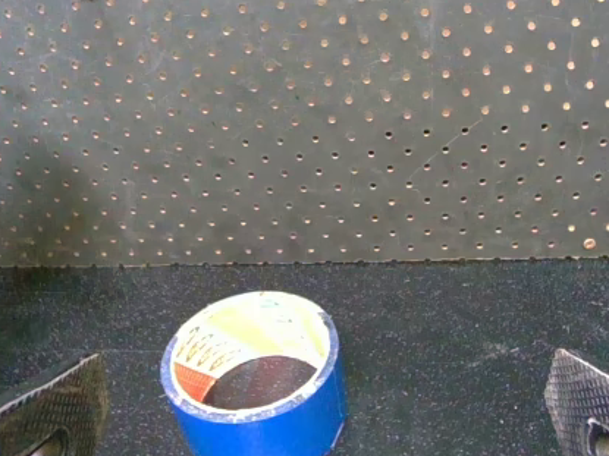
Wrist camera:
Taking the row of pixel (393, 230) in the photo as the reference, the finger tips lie below it.
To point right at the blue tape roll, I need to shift 2.4 cm left and 11.9 cm down.
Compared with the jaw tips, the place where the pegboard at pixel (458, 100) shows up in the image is higher.
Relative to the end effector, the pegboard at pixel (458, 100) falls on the right.
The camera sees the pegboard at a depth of 31.3 cm.
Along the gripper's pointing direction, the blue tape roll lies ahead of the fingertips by 7.0 cm.
